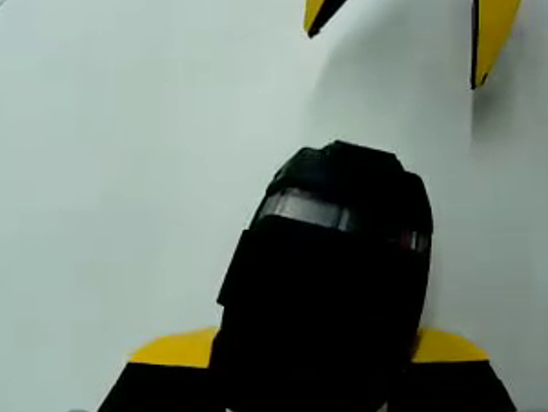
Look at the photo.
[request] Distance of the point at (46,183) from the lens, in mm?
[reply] It's about 204 millimetres away.
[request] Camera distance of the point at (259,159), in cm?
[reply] Depth: 20.2 centimetres.
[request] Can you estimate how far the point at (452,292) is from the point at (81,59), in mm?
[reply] It comes to 286 millimetres.
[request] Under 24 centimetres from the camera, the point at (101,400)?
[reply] Yes.
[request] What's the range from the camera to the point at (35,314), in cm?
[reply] 17.1 centimetres or so.
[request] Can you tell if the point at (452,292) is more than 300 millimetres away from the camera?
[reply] No.
